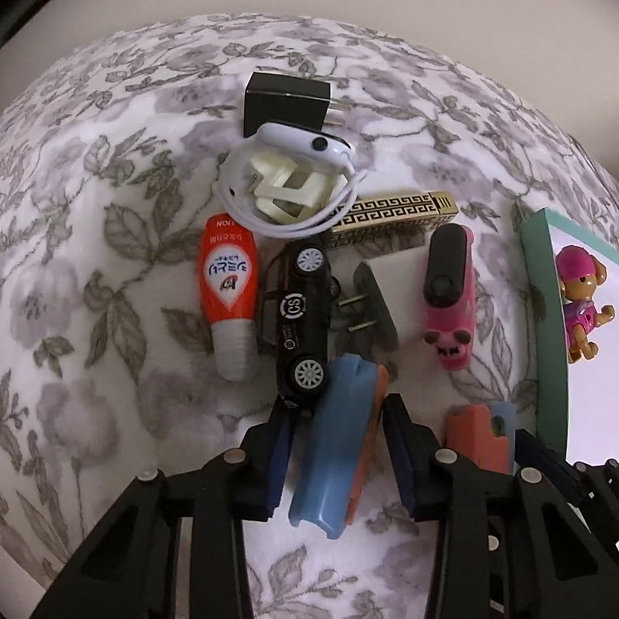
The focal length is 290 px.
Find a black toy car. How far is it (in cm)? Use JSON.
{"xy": [307, 286], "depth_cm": 10.8}
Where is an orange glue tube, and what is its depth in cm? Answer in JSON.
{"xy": [227, 256], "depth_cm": 11.7}
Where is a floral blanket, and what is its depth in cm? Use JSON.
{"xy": [87, 381], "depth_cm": 10.7}
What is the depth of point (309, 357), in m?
0.10
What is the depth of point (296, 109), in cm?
13.8
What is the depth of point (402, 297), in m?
0.12
